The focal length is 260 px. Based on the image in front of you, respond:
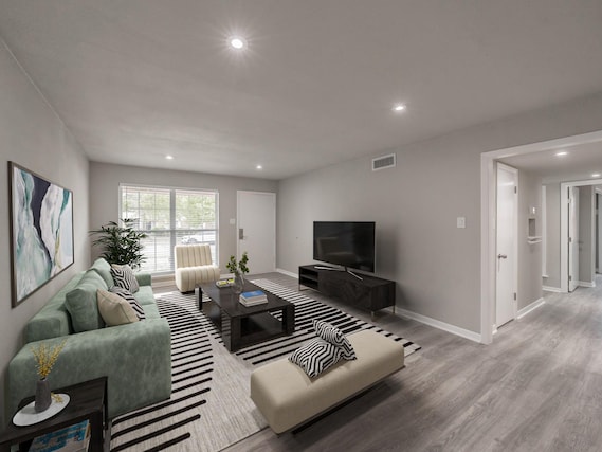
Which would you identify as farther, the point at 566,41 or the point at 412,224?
the point at 412,224

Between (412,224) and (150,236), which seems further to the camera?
(150,236)

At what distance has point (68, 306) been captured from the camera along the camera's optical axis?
1.78 metres

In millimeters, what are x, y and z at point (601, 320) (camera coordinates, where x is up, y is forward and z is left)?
(-1279, 3700, -4062)

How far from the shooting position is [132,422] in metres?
1.70

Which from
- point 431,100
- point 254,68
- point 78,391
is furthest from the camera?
point 431,100

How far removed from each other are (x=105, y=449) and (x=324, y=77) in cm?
286

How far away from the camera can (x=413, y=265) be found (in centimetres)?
366

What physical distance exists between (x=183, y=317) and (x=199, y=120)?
259 centimetres

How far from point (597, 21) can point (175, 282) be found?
615 centimetres

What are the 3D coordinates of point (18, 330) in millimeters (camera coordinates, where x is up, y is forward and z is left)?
(-678, 1555, 1830)

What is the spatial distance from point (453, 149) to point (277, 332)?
120 inches

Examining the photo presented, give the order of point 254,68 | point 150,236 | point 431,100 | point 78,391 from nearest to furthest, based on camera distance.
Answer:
point 78,391 < point 254,68 < point 431,100 < point 150,236

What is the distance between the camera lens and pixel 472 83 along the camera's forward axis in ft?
6.84

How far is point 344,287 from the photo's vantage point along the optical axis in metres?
3.94

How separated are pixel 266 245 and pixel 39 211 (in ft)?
16.2

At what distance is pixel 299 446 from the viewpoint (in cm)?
159

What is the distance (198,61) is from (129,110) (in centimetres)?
123

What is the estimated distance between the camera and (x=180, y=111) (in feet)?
8.16

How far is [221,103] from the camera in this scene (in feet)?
7.64

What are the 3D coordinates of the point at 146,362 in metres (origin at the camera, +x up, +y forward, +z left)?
(-0.99, 1.80, 1.13)

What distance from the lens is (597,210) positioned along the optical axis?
6478 millimetres

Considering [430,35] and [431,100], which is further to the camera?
[431,100]
